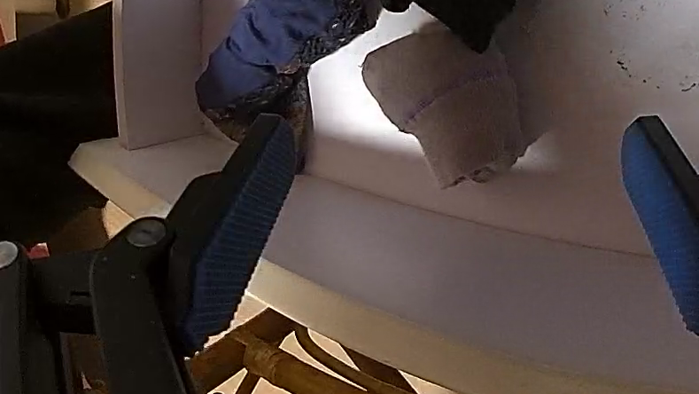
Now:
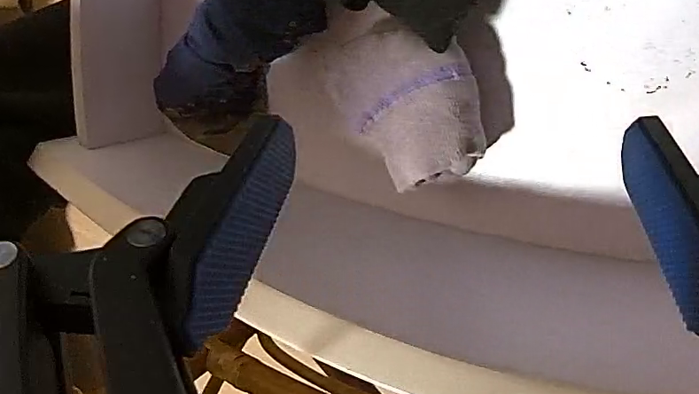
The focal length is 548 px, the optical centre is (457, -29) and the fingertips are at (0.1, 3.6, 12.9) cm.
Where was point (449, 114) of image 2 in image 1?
[487, 113]
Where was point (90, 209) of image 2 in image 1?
[131, 207]
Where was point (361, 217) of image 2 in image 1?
[397, 215]
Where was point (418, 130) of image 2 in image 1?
[457, 129]
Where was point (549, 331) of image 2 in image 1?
[584, 325]
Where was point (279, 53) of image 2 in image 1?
[321, 55]
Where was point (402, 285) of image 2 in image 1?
[439, 280]
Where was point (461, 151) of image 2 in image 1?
[499, 149]
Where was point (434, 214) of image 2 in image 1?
[472, 212]
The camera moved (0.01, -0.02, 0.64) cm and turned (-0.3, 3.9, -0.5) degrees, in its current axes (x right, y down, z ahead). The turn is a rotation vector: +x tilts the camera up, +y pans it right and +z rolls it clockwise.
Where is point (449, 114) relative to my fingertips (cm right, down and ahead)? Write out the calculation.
In image 1: (487, 113)
Lens distortion: small
Corrected for the turn = (487, 113) rotated by (0.3, -3.9, 0.5) degrees = (448, 110)
Disparity in y = 110 − 114 = -4 px, too small to triangulate
Estimated depth ≈ 23.6 cm
Right of the camera = (x − centre x) × depth / focal length = (449 − 457) × 23.6 / 548 = -0.3 cm
Down from the camera = (y − centre y) × depth / focal length = (114 − (-29)) × 23.6 / 548 = 6.2 cm
Offset = (right, down, depth) − fingertips = (-0.3, 6.2, 23.6) − (0.1, 3.6, 12.9) = (-0.4, 2.6, 10.7) cm
Between the fingers? no
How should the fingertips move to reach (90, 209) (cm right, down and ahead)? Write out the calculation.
In image 1: (131, 207)
Lens distortion: too large to triangulate
Estimated depth ≈ 24.5 cm
Right of the camera ≈ -21.5 cm
Down from the camera ≈ 13.9 cm
Offset = (right, down, depth) − fingertips = (-21.5, 13.9, 24.5) − (0.1, 3.6, 12.9) = (-21.6, 10.3, 11.6) cm
Between the fingers? no
